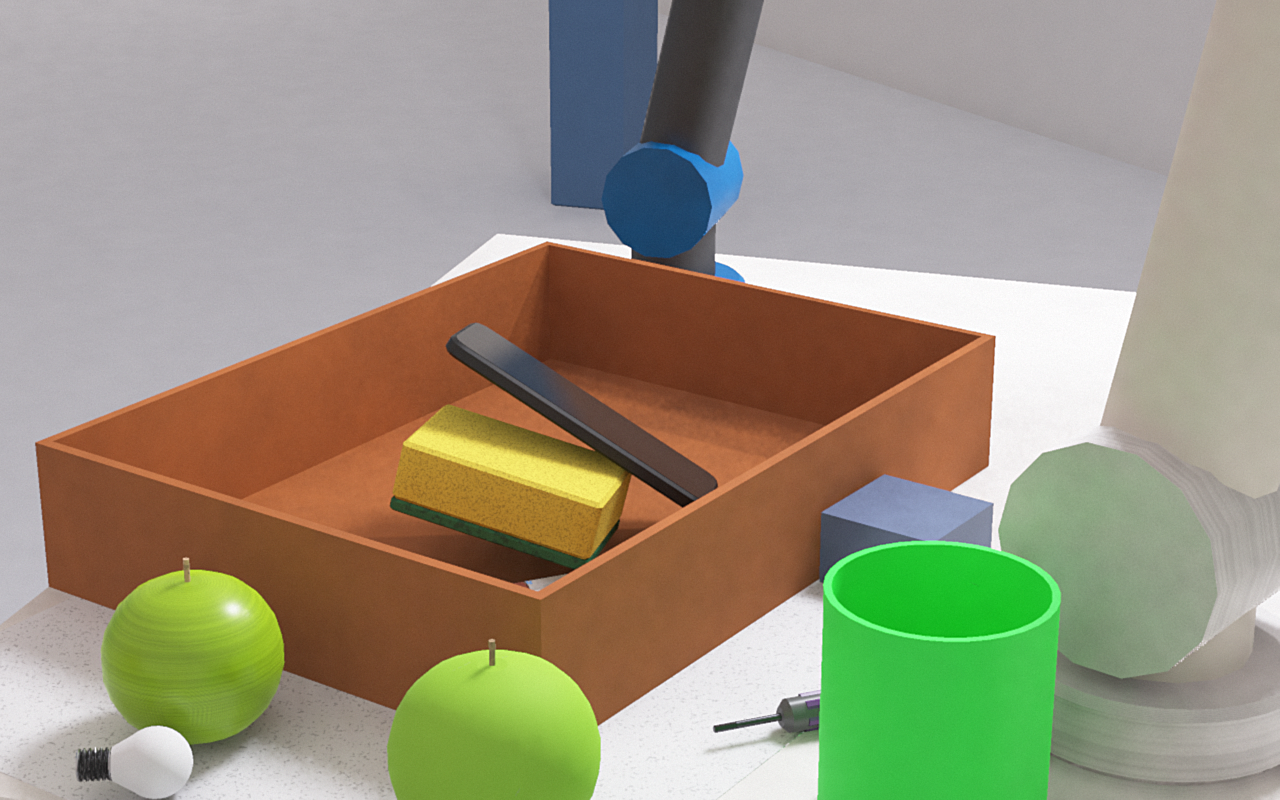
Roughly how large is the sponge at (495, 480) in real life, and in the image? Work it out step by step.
True size: about 11.2 cm
Edges: (402, 450), (619, 521)
Apparent size = sqrt((619 - 402)^2 + (521 - 450)^2) = 228 px
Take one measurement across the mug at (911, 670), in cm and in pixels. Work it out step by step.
True size: about 8.9 cm
Edges: (821, 668), (1055, 675)
Apparent size = sqrt((1055 - 821)^2 + (675 - 668)^2) = 234 px
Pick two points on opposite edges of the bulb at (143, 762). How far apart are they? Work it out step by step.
True size: about 4.7 cm
Edges: (75, 762), (192, 762)
Apparent size = 192 - 75 = 117 px
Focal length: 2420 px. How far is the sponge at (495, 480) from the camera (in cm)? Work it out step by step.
Distance from the camera = focal length * true size / apparent size = 2420 * 11.2 / 228 = 118.9 cm
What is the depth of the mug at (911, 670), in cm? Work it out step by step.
Distance from the camera = focal length * true size / apparent size = 2420 * 8.9 / 234 = 92.0 cm
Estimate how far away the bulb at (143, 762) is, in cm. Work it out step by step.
Distance from the camera = focal length * true size / apparent size = 2420 * 4.7 / 117 = 97.2 cm
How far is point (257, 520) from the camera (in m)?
1.065
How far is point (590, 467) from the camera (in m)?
1.165
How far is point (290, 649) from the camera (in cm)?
107.7
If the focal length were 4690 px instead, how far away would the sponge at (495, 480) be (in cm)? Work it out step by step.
Distance from the camera = focal length * true size / apparent size = 4690 * 11.2 / 228 = 230.4 cm
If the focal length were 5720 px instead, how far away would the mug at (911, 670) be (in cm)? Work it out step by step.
Distance from the camera = focal length * true size / apparent size = 5720 * 8.9 / 234 = 217.6 cm
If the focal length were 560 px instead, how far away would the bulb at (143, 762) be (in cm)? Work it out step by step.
Distance from the camera = focal length * true size / apparent size = 560 * 4.7 / 117 = 22.5 cm
